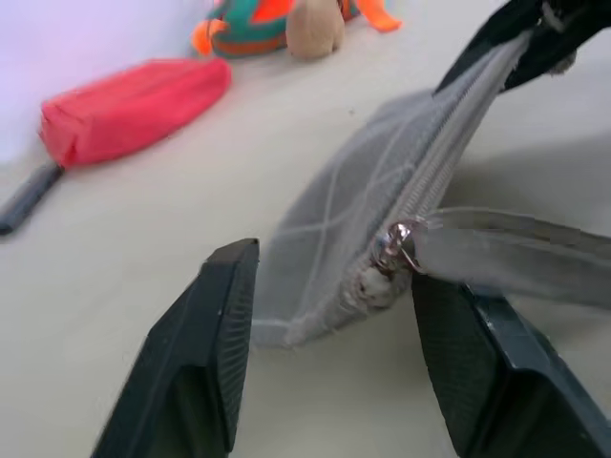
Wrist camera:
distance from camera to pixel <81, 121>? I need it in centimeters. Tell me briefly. 41.0 cm.
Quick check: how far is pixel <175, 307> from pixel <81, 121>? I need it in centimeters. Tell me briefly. That's roughly 42.6 cm.
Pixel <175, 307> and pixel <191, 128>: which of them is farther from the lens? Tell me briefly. Probably pixel <191, 128>.
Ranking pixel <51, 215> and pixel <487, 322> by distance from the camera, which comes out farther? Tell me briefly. Pixel <51, 215> is deeper.
